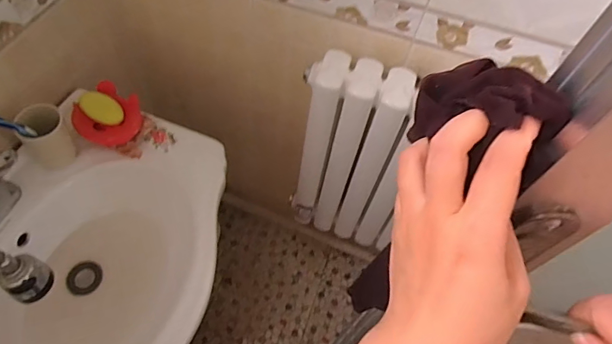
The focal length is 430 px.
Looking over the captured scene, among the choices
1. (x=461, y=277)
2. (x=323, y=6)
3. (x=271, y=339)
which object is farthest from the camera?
(x=271, y=339)

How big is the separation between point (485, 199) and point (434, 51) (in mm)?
603

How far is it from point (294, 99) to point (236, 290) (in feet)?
2.244

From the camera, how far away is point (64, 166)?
706mm

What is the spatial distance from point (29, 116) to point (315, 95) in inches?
18.15

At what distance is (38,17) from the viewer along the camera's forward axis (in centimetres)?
66.6

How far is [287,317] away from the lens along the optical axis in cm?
134.7

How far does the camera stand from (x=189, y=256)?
70.4 cm

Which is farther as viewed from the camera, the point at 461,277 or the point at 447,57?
the point at 447,57

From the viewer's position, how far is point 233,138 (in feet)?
3.873

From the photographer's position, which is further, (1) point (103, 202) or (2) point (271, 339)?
(2) point (271, 339)

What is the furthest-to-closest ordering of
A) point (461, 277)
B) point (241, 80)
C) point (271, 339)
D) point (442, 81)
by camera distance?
point (271, 339) > point (241, 80) > point (442, 81) > point (461, 277)

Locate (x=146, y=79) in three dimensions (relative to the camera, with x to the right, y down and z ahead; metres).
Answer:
(-0.378, -0.219, 0.971)

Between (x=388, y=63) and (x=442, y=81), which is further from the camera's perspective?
(x=388, y=63)

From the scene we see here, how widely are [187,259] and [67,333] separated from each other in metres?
0.210

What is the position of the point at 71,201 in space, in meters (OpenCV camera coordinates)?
(-0.419, 0.052, 0.738)

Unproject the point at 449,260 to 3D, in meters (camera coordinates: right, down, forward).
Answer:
(0.068, 0.042, 0.211)

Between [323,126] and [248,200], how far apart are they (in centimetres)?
62.9

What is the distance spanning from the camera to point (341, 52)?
77.1 cm

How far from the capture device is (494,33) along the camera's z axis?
676mm

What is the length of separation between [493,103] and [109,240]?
720 mm

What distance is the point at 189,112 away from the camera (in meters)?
1.079

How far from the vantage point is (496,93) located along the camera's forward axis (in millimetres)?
215
